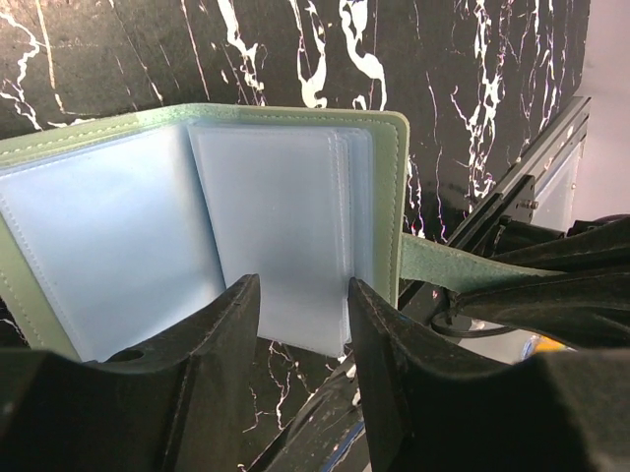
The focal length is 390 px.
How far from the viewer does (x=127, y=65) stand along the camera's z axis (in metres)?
0.134

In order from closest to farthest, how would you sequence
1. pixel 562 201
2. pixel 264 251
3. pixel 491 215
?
pixel 264 251, pixel 491 215, pixel 562 201

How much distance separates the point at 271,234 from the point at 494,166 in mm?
306

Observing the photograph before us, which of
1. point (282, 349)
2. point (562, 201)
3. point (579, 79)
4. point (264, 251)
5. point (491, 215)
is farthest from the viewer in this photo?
point (562, 201)

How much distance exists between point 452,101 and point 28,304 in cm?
28.6

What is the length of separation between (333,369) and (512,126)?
0.295m

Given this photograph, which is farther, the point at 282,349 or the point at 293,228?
the point at 282,349

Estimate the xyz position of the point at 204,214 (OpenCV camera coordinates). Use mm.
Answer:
(-44, -10, 162)

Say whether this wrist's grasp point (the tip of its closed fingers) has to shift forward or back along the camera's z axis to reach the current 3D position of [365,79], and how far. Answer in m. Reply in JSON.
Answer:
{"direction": "forward", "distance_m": 0.068}

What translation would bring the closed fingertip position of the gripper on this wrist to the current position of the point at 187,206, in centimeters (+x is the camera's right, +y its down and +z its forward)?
(-4.7, -3.1, 0.7)

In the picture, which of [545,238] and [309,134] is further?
[545,238]

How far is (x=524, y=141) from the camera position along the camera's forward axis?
0.408 metres

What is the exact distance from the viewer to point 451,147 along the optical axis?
0.304m

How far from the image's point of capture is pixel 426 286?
344mm

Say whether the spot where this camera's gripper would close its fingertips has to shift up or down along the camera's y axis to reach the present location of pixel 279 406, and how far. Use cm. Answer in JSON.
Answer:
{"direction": "down", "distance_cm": 8.7}

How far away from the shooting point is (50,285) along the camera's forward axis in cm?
13.1

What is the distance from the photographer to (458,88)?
0.949 ft

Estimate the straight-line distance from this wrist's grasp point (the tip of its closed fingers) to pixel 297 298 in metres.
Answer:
0.011

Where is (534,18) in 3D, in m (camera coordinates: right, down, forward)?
(0.206, -0.202, 0.347)

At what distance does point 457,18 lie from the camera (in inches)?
10.39

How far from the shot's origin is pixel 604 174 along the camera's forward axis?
0.569 metres

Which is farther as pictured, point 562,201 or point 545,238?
point 562,201

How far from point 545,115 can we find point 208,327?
18.90 inches

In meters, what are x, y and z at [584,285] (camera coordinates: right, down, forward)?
(0.078, 0.013, 0.107)

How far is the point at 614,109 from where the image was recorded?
510 mm

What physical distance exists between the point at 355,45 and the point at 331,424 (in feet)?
0.859

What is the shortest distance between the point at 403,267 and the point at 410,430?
8.0 centimetres
